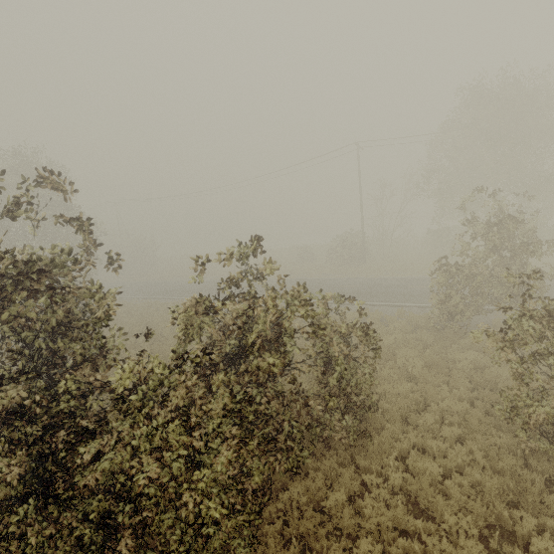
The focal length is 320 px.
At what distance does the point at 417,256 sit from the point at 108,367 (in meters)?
34.5

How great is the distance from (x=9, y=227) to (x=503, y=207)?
106 feet

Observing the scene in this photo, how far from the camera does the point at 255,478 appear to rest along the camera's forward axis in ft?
18.0

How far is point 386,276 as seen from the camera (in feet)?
89.1

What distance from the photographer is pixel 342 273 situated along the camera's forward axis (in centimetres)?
3025

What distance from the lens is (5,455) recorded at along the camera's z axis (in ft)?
14.8

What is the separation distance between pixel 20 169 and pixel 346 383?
28.1m

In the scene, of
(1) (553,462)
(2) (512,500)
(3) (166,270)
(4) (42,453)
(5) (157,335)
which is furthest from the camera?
(3) (166,270)

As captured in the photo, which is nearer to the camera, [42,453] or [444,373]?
[42,453]

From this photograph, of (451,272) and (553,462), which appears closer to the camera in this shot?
(553,462)

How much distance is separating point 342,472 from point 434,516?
194cm

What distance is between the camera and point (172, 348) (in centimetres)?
629

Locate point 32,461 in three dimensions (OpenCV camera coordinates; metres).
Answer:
(-3.56, 2.70, 4.58)

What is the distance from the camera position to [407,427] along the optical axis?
30.4ft

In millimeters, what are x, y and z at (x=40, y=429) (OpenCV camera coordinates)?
(-3698, 2381, 4912)

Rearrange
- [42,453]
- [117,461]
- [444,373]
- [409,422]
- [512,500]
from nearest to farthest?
[117,461] < [42,453] < [512,500] < [409,422] < [444,373]

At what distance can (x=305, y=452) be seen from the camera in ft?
21.7

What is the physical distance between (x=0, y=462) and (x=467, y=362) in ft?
41.8

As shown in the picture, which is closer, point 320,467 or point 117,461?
point 117,461

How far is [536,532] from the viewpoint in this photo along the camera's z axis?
6.04 metres

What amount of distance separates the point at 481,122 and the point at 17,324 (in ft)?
93.7

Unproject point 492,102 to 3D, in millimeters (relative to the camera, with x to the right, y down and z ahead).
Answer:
(15707, -12653, 23446)

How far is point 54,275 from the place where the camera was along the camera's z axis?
637cm
